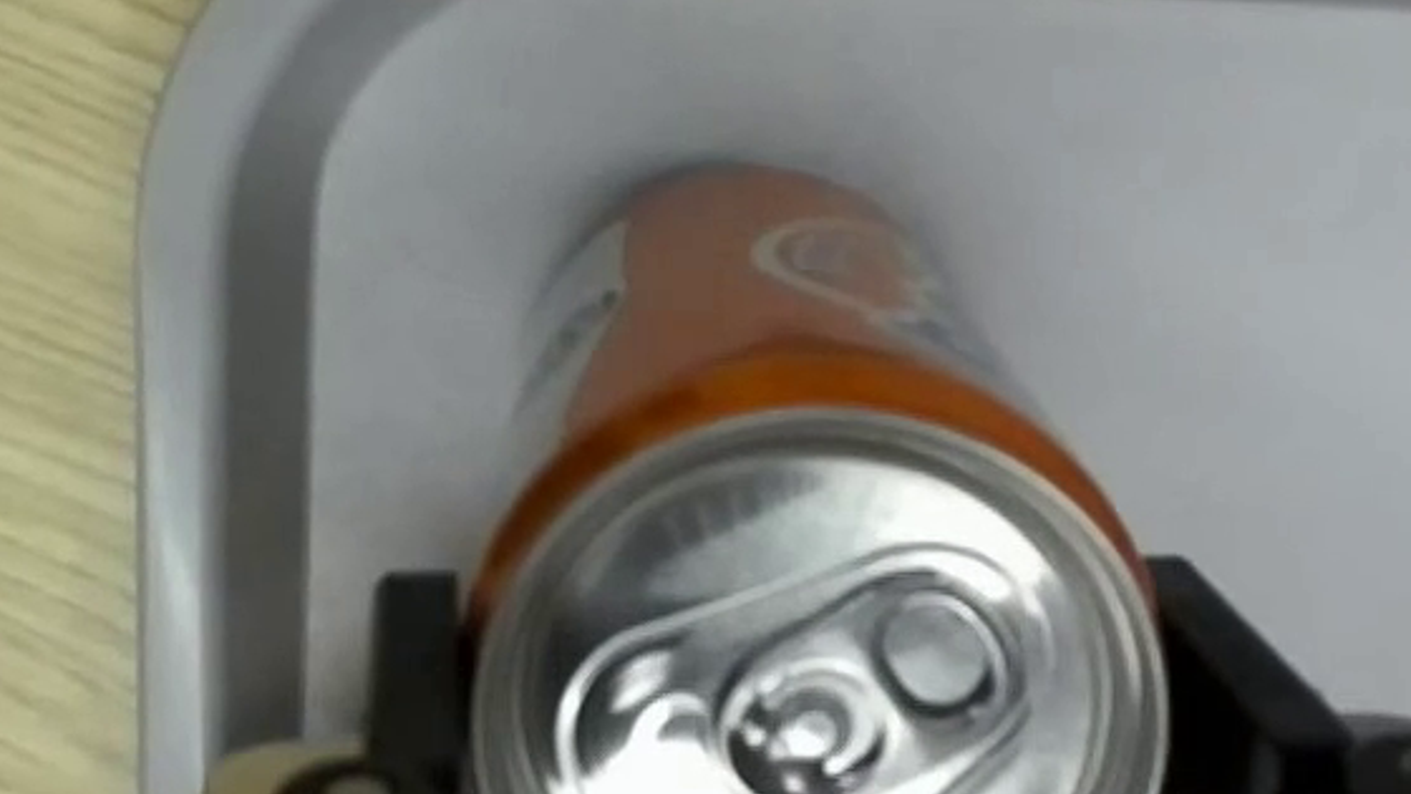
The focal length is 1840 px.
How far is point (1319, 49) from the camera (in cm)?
22.2
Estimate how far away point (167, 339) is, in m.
0.234
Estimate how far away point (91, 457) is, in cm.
25.9
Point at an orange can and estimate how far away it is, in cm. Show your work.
Position in the image: (817, 714)
Endpoints: (498, 527), (1162, 693)
Span in the image = √((1162 - 498)² + (693 - 527)²) = 684 px
Real span ≈ 5.3 cm
Depth = focal length × real span / span in the image = 1840 × 5.3 / 684 = 14.3 cm
